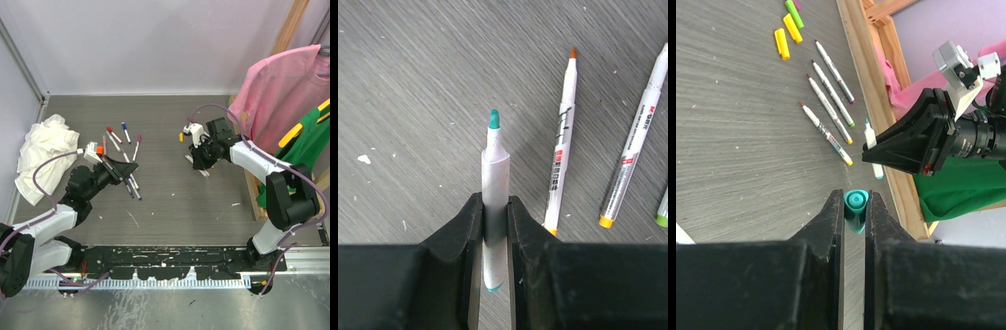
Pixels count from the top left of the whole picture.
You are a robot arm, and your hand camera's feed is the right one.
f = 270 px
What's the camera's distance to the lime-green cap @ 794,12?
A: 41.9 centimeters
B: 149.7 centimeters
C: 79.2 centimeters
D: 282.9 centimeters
A
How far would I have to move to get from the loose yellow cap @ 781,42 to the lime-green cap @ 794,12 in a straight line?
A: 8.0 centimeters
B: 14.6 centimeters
A
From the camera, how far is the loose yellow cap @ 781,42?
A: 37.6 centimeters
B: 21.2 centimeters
A
